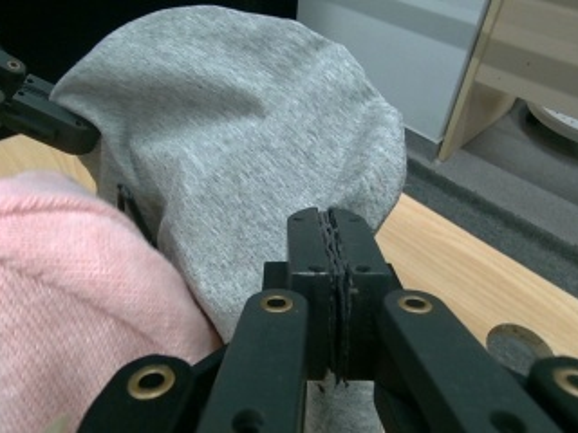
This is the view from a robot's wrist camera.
What's the camera depth reading for the spot at (550,38) in centimetres? Just the number.
=> 103.4
So how far is the spot at (550,38) from the spot at (439,224) in centimetres? Just the number.
=> 97.3
Compare the spot at (428,64) with the spot at (439,224): which one is closer to the camera?
=> spot at (439,224)
For this image, determine the depth of the spot at (412,156). In centimetres, please. Just the number.
=> 145.6
